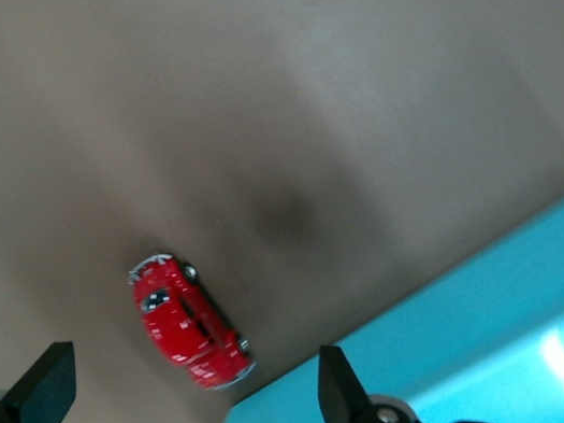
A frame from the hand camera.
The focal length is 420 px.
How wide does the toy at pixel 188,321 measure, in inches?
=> It's about 2 in across.
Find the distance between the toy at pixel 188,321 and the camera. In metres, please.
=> The camera is 0.28 m from the toy at pixel 188,321.
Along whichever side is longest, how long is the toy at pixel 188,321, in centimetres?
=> Around 11 cm long.
